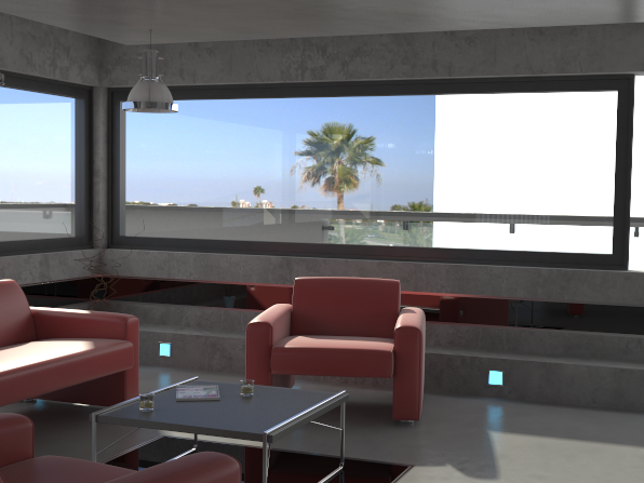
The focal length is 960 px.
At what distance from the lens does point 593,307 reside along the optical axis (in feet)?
23.9

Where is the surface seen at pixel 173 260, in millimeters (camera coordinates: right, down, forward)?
(-1335, 176, 8654)

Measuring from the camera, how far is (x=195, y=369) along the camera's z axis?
8170mm

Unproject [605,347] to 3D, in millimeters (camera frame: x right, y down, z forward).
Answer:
(2166, 808, 7258)

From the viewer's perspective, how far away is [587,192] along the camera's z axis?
24.4ft

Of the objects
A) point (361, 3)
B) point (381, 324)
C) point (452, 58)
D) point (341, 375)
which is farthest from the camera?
point (452, 58)

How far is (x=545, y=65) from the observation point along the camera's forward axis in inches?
289

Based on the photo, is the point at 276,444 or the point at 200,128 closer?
the point at 276,444

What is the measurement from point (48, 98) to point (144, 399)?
14.4ft

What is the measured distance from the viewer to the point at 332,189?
8.25 metres

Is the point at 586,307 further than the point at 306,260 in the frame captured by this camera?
No

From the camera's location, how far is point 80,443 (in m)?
5.77

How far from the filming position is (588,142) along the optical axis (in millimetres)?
7427

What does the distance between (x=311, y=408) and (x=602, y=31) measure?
157 inches

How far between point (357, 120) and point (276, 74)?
31.5 inches

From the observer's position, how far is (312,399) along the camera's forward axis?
513cm

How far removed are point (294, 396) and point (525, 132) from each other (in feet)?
11.3

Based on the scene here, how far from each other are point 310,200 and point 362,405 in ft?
7.06

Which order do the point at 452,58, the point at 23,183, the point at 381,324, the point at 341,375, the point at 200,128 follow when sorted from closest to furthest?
1. the point at 341,375
2. the point at 381,324
3. the point at 452,58
4. the point at 23,183
5. the point at 200,128

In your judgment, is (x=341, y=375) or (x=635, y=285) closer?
(x=341, y=375)

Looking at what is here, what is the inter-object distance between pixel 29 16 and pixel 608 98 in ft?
14.0

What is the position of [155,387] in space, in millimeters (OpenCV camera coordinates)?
(-1289, 1128, 7430)

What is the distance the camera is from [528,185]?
7.61 m
